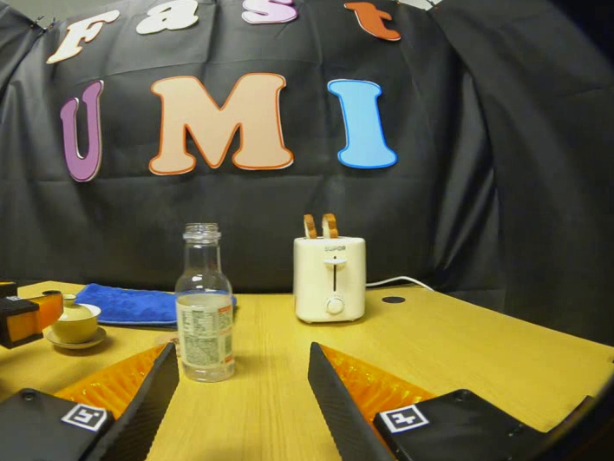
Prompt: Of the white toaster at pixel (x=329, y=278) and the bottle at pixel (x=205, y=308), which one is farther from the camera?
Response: The white toaster

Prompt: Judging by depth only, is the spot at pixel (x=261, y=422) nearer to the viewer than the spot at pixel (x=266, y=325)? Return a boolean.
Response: True

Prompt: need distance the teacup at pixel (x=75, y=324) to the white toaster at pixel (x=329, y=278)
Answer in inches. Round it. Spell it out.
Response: Fifteen inches

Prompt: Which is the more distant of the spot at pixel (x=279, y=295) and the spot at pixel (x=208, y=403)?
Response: The spot at pixel (x=279, y=295)

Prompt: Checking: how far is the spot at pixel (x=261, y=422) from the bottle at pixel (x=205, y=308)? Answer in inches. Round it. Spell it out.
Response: Five inches

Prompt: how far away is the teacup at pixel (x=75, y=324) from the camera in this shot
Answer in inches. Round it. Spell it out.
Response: Nine inches

